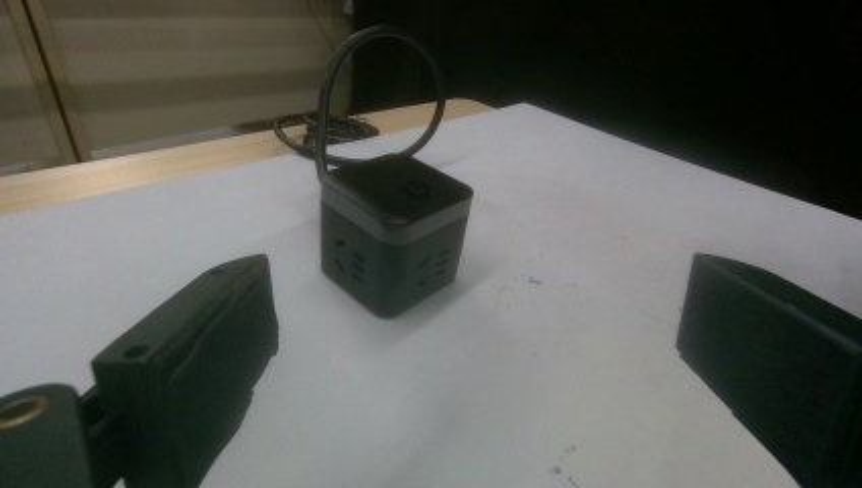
Can the camera see the cube right now? Answer yes or no. -> yes
